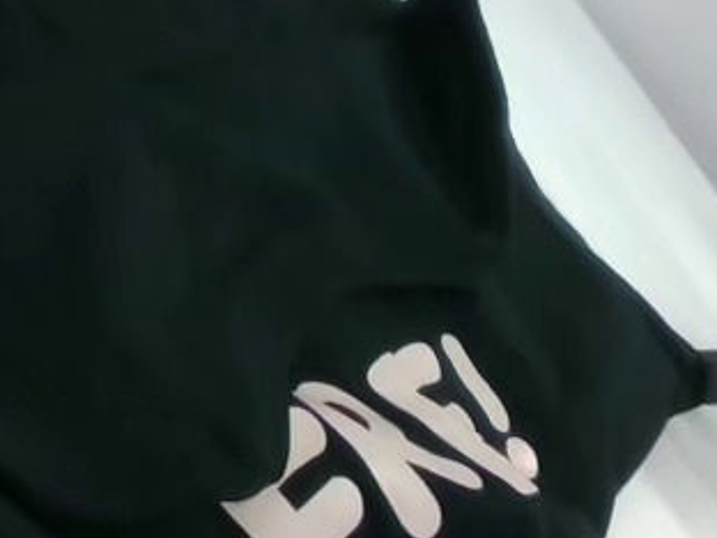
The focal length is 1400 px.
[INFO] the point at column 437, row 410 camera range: 0.408 m
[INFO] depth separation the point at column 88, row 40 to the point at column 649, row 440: 0.145 m
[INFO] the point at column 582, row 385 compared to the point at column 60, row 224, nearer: the point at column 60, row 224
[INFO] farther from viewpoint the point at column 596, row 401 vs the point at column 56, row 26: the point at column 596, row 401
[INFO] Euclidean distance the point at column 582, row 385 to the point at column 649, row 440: 0.045 m
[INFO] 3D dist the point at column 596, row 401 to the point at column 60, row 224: 0.233 m
